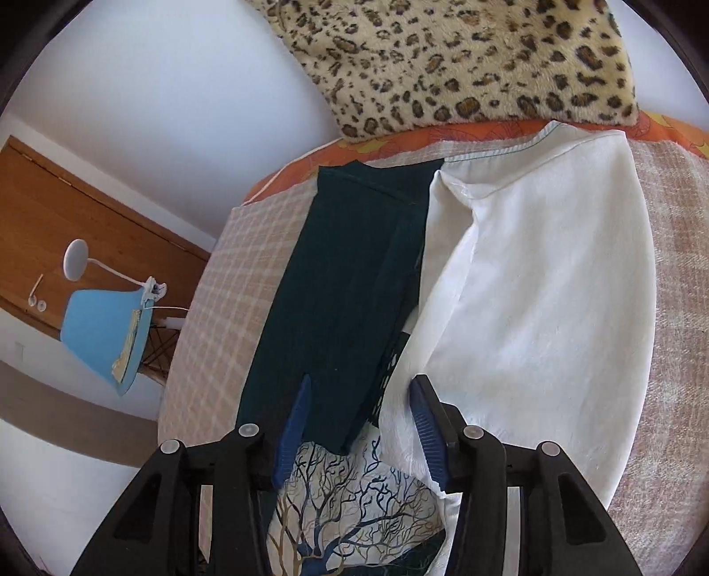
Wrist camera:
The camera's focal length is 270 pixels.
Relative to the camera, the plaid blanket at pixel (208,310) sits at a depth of 39 centimetres.
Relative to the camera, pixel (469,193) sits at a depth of 16 centimetres.
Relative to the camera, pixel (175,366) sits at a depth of 42 centimetres.
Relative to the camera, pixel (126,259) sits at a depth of 109 centimetres.
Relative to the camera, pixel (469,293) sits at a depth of 14 centimetres.
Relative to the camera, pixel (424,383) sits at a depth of 10 centimetres.
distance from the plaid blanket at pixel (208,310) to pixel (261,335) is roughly 20 centimetres
